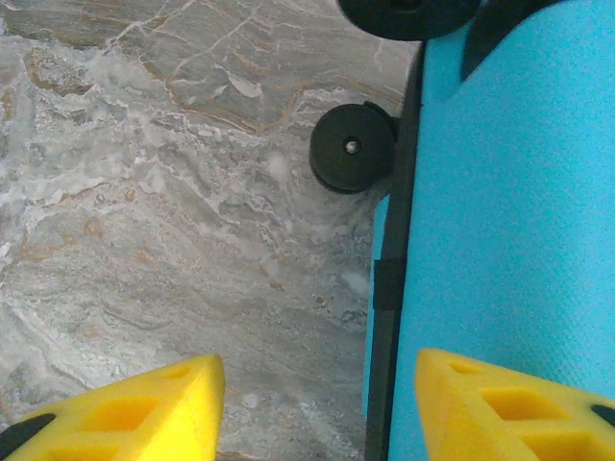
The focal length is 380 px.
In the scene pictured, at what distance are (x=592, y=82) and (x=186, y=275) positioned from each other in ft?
0.820

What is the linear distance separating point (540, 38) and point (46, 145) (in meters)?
0.312

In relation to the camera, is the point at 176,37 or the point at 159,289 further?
the point at 176,37

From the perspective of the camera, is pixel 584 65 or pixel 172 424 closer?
pixel 172 424

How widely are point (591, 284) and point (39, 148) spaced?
1.097ft

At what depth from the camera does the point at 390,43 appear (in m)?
0.314

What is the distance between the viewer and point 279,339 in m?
0.272

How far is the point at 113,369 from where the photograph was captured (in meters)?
0.259

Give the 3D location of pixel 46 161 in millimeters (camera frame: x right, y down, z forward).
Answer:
(-195, -51, 274)

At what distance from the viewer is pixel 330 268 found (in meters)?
0.283

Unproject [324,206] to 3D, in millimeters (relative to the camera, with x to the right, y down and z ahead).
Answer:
(9, -19, 289)

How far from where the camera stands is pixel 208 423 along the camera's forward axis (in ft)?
0.264

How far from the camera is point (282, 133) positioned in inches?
11.57

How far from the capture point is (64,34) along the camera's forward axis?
28.9 cm

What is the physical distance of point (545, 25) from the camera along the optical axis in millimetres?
103

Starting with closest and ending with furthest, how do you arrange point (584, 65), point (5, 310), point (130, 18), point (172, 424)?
1. point (172, 424)
2. point (584, 65)
3. point (5, 310)
4. point (130, 18)

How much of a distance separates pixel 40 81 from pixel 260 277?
0.223 m
